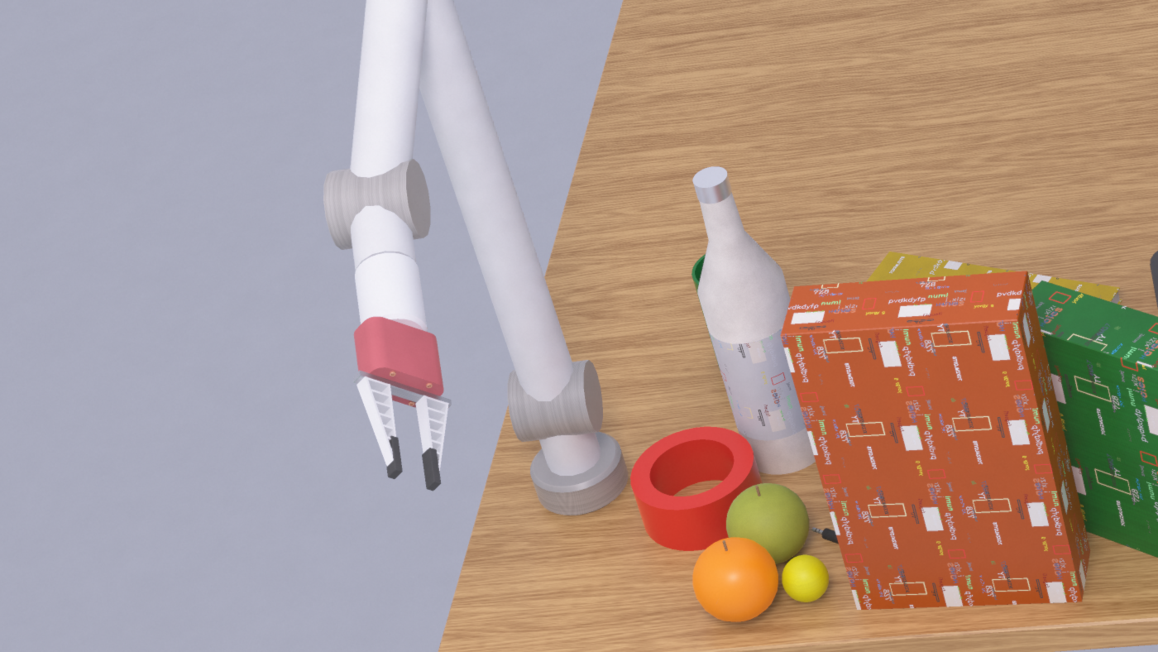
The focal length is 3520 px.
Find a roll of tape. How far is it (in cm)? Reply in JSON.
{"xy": [684, 470], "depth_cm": 313.0}
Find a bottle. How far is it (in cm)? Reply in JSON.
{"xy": [749, 331], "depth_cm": 302.5}
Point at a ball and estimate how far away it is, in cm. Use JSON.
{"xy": [805, 578], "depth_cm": 295.2}
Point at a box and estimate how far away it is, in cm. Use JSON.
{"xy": [938, 440], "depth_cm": 281.4}
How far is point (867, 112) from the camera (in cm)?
353.9
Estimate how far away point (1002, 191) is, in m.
3.372
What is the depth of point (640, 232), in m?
3.472
